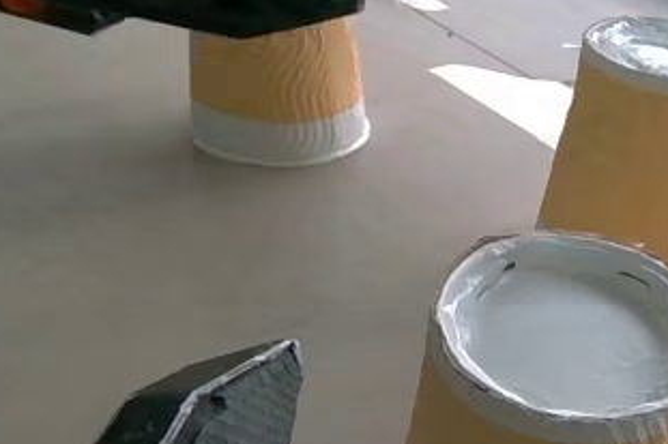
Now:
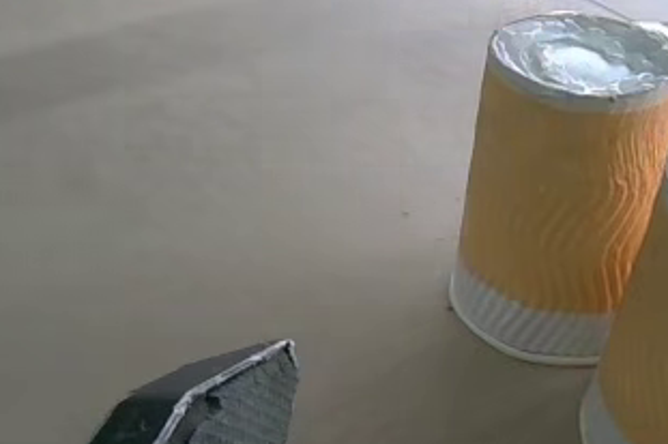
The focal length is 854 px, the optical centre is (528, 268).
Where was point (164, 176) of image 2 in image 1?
out of view
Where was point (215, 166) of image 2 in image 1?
[30, 236]
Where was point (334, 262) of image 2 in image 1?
[136, 357]
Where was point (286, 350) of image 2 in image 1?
on the gripper
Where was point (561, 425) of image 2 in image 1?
out of view
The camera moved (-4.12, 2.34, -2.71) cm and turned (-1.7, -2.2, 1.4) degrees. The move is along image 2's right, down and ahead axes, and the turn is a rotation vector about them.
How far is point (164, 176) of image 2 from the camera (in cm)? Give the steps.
In image 1: out of view, so can't triangulate
Estimated depth ≈ 31.3 cm
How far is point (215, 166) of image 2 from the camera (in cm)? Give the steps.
In image 1: (30, 236)
Lens distortion: small
With the camera's turn undone = (30, 236) rotated by (1.7, 2.2, -1.4) degrees = (71, 223)
Parallax in x = 71 - 215 = -144 px
Pixels from centre = 71 - 528 = -457 px
Depth = (focal length × move right - pixels from centre × move ahead) / parallax = (854 × (-4.12) - (-457) × (-2.71)) / (-144) = (-3518.48 - 1238.47) / (-144) = -4756.95 / (-144) = 33.0 cm
